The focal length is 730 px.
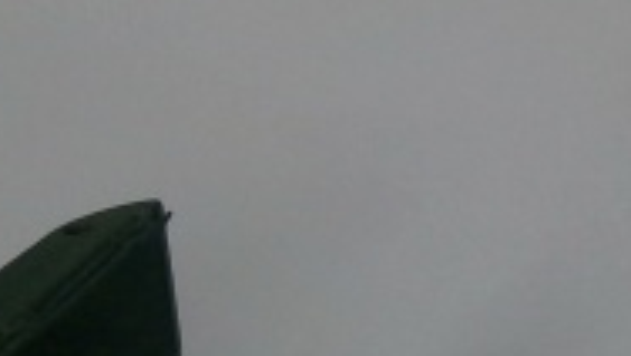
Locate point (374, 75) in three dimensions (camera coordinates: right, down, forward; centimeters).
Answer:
(2.1, -3.5, 24.8)

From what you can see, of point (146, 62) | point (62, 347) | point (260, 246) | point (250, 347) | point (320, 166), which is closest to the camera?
point (62, 347)

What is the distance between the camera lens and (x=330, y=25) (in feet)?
0.885

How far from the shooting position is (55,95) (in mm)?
242

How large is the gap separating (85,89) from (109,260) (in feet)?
0.570

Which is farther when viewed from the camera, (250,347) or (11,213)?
(11,213)

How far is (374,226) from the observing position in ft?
0.652

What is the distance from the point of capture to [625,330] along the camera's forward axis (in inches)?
6.73

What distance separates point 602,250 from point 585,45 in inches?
4.00

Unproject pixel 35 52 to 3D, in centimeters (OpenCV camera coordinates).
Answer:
(-9.0, -4.1, 25.9)

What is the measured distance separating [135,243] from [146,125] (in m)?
0.151

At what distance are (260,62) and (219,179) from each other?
0.057m

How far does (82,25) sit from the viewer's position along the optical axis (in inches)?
10.62

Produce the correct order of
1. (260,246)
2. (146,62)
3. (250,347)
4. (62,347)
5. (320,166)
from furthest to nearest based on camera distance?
(146,62) > (320,166) > (260,246) > (250,347) > (62,347)

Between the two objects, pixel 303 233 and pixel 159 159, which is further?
pixel 159 159

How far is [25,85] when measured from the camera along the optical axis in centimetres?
24.6

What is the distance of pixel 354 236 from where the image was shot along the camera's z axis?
196mm

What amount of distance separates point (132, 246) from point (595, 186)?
160mm

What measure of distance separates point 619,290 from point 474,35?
0.120 metres

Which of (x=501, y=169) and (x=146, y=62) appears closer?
(x=501, y=169)

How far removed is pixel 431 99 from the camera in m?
0.238

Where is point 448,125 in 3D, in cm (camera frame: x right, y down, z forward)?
(4.2, -1.7, 22.9)

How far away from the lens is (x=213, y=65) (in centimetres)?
25.2
